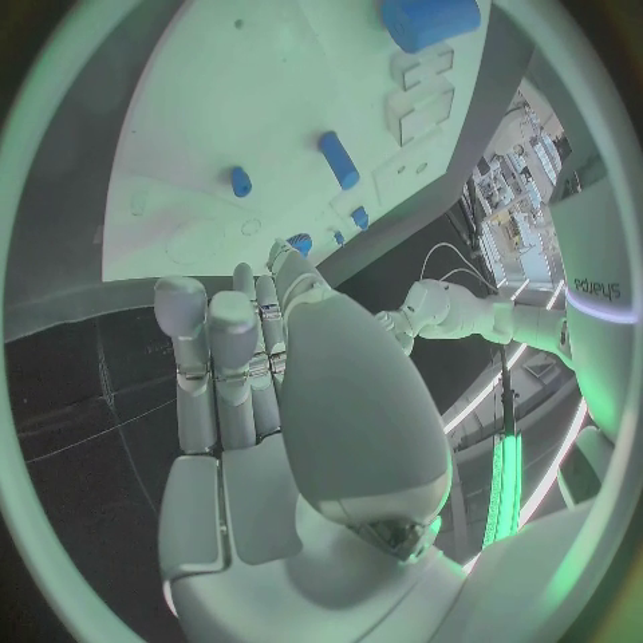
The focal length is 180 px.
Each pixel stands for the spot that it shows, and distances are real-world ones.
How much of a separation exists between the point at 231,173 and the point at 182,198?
4.3 centimetres

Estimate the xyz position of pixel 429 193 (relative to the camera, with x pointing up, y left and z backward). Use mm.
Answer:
(250, -280, -350)

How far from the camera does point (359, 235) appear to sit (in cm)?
39.9

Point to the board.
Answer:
[228, 95]

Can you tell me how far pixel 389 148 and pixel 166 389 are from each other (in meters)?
0.86

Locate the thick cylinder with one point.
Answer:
[429,20]

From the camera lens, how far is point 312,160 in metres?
0.14

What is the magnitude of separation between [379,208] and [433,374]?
992 millimetres

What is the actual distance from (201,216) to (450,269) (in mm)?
878

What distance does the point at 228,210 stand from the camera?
0.15m

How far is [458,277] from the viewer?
2.114ft

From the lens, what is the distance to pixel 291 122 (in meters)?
0.10

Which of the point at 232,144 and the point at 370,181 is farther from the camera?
the point at 370,181

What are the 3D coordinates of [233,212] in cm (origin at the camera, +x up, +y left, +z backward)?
(8.6, 8.0, -15.6)

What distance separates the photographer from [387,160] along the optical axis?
7.16 inches

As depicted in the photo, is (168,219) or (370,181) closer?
(168,219)

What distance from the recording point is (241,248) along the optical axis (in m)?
0.22

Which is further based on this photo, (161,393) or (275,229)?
(161,393)

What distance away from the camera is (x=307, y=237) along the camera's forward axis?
0.890 ft
